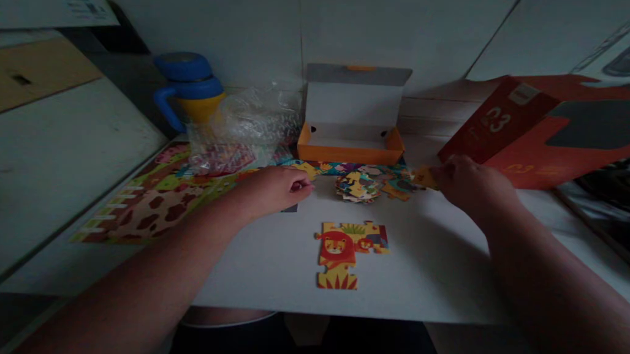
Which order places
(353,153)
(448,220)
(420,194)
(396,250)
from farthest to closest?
(353,153) > (420,194) > (448,220) > (396,250)

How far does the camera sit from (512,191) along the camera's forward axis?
254mm

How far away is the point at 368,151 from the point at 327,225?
0.758ft

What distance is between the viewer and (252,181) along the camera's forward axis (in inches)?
10.46

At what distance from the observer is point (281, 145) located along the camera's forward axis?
1.532 feet

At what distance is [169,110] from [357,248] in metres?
0.494

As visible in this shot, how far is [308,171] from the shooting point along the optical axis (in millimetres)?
409

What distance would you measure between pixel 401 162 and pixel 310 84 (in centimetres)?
31.7

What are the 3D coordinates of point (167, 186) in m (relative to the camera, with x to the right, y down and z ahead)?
(-0.284, 0.025, 0.379)

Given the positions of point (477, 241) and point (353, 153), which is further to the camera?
point (353, 153)

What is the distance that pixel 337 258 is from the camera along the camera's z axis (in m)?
0.278

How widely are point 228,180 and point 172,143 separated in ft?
0.775

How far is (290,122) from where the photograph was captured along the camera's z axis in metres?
0.436

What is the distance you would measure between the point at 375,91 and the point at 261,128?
28.9cm

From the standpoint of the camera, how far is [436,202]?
0.347 meters

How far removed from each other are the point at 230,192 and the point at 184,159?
26.0cm

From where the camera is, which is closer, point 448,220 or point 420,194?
point 448,220

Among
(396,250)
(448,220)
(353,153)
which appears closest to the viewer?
(396,250)

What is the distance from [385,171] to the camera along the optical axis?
411 mm

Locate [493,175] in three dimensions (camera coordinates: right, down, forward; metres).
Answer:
(0.264, -0.003, 0.267)

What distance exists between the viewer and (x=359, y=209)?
34.0 centimetres

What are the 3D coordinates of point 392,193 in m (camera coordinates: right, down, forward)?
(0.153, 0.043, 0.366)
